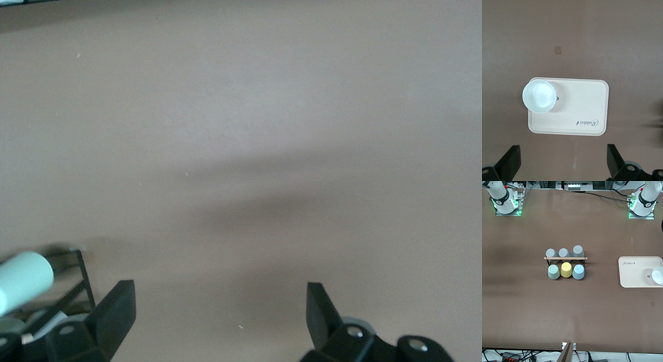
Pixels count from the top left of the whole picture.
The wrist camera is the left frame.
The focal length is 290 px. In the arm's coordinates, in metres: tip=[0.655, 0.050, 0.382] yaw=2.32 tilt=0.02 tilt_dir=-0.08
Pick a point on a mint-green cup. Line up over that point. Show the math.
Mint-green cup: at (22, 277)
Spot straight below the gripper: (238, 187)
Offset right in the image ≈ -0.332 m
Offset up in the image ≈ -0.121 m
Image right, in the arm's axes = (cos(yaw), sin(yaw)) = (cos(2.32), sin(2.32)) = (-0.681, 0.732)
Image up, in the arm's axes = (-sin(yaw), cos(yaw)) = (-0.732, -0.681)
Move = offset right × image right + offset up × image up = -0.332 × (-0.681, 0.732) + (-0.121) × (-0.732, -0.681) = (0.315, -0.161) m
New position = tip + move = (0.655, 0.050) + (0.315, -0.161) = (0.970, -0.111) m
Distance to move = √(0.315² + (-0.161)²) = 0.354 m
Lined up already (within 0.02 m)? 0.354 ≥ 0.02, so no
